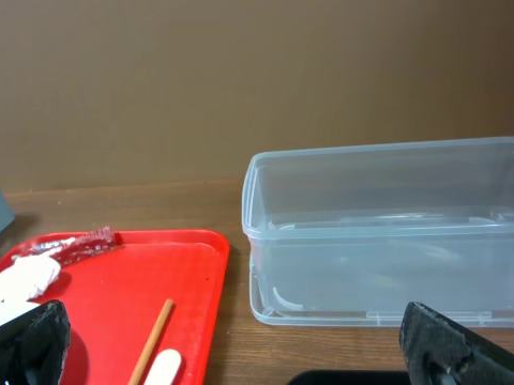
what depth is the wooden chopstick at (150, 343) at
Options: 182.7 cm | 55.8 cm | 101.0 cm | 30.8 cm
Answer: 30.8 cm
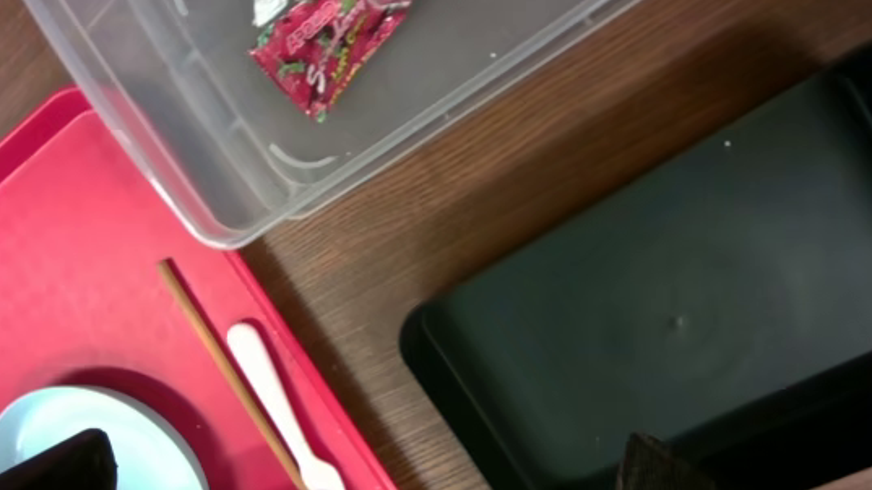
what depth is the black tray at (682, 322) at
Options: 20.4 cm | 14.1 cm | 29.4 cm
Answer: 29.4 cm
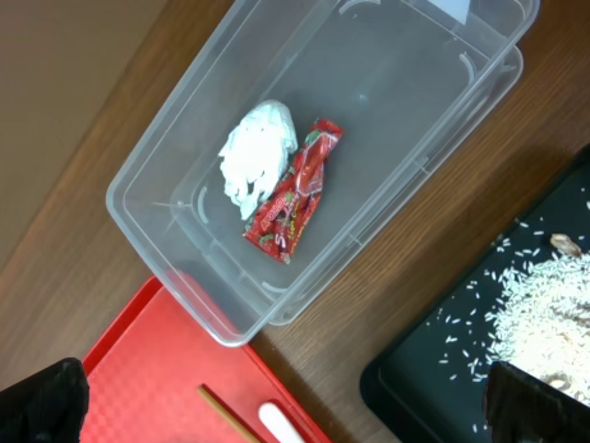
what depth is the black tray at (425, 404) at
Options: 71.7 cm | 35.4 cm
Answer: 35.4 cm
